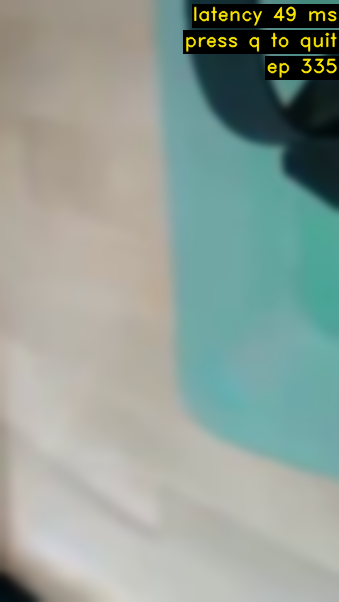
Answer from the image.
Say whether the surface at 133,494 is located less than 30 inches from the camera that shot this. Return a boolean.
True

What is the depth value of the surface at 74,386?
14.8 inches.

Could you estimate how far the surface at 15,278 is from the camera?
14.8 inches.

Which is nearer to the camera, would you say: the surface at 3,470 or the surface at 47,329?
The surface at 47,329.

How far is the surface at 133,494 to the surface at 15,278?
5.3 inches.

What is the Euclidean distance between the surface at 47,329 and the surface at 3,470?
5.0 inches.

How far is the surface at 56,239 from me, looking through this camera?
13.5 inches.

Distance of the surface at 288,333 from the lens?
10.2 inches.

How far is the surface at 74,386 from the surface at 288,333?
6.2 inches.

